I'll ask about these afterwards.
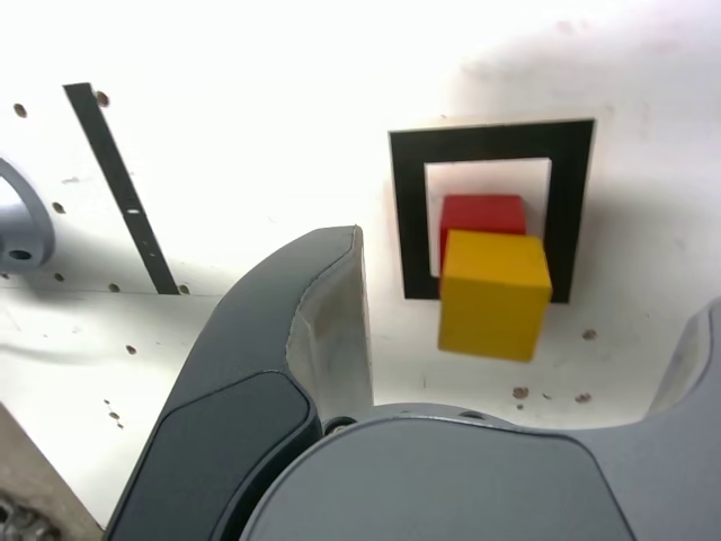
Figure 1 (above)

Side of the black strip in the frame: left.
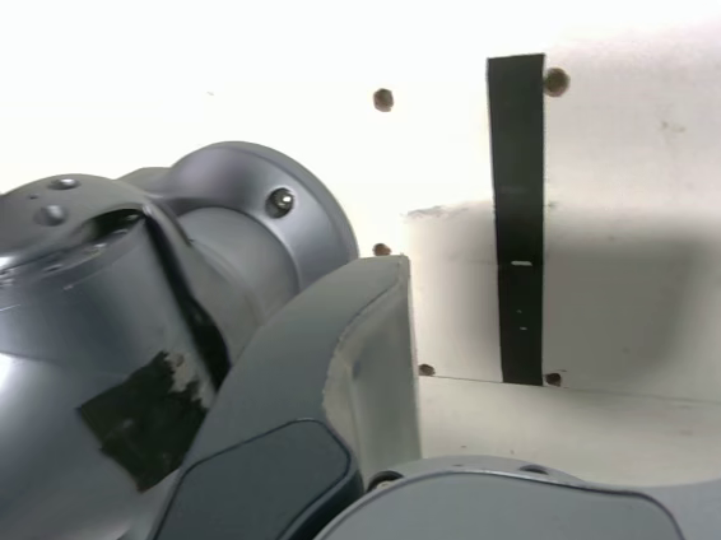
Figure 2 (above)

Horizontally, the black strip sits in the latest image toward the right.
